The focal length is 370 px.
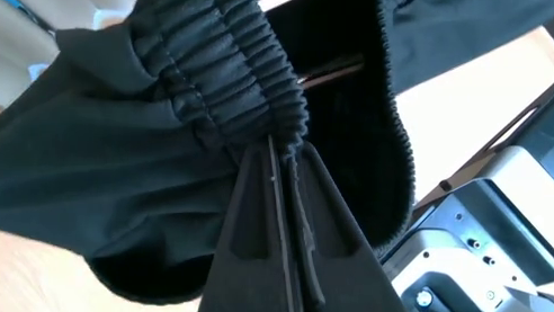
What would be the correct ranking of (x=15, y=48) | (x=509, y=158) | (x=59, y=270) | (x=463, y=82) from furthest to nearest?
(x=463, y=82), (x=59, y=270), (x=15, y=48), (x=509, y=158)

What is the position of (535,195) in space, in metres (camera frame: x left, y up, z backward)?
(-0.279, -0.043, -0.411)

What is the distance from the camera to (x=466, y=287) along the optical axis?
0.410 meters

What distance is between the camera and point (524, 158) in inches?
16.17

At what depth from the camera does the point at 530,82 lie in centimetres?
148.6

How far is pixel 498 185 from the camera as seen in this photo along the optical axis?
408 mm

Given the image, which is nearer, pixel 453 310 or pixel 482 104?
pixel 453 310

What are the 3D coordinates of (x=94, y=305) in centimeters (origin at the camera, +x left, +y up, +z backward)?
(60.5, -49.6, -115.7)

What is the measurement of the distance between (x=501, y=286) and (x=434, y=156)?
1.058 meters

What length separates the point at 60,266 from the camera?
1.145 meters

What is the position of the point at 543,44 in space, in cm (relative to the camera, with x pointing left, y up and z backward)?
(-103.7, 43.5, -149.9)

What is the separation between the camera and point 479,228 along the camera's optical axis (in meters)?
0.431

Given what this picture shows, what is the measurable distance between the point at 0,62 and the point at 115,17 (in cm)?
37.6

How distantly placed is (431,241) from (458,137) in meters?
1.156

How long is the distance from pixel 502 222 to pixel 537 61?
138.3 centimetres

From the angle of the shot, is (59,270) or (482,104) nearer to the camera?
(59,270)

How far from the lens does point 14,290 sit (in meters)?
1.119

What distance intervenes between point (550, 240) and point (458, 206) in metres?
0.099

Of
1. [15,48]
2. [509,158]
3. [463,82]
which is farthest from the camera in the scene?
[463,82]

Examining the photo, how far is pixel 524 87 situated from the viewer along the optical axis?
148.1 cm

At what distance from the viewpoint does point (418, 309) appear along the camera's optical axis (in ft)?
1.346

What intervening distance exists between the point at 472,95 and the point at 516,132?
1143 millimetres
